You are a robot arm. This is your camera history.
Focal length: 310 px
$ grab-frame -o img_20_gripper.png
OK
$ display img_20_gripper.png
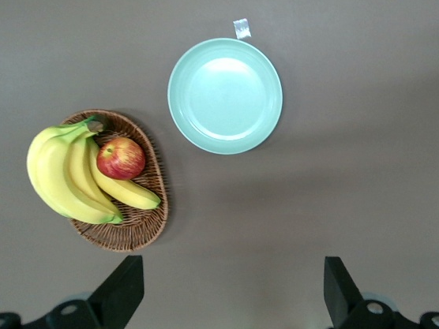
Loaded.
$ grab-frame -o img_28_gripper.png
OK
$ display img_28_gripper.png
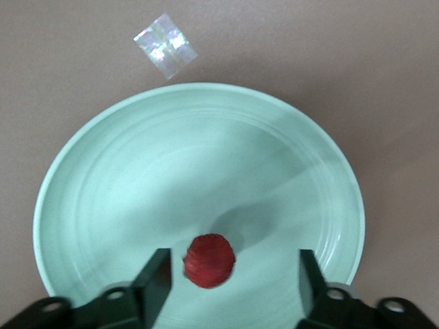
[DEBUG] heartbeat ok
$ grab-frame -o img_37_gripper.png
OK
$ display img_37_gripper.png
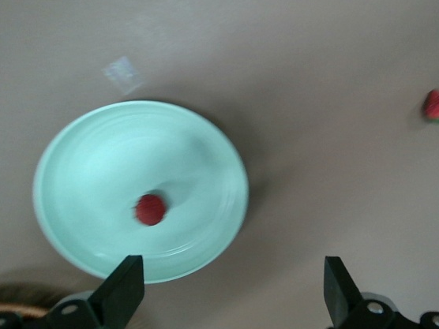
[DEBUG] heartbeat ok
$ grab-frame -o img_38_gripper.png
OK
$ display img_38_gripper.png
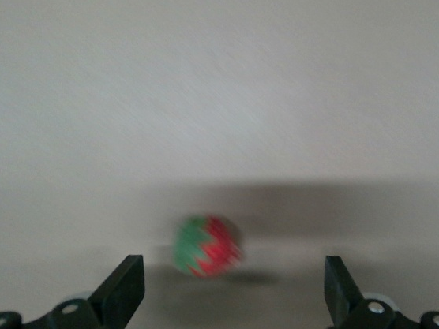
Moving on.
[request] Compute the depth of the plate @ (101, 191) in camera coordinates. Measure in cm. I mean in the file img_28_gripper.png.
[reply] 19.1 centimetres.
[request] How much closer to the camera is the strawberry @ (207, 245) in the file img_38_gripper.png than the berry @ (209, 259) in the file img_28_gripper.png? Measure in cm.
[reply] 2.7 centimetres.
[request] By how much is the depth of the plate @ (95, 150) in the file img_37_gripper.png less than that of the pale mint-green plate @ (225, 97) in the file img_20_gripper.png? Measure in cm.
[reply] 24.3 centimetres.
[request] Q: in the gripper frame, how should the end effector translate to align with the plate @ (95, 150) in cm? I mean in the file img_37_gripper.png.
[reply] Left by 14.7 centimetres and up by 4.6 centimetres.
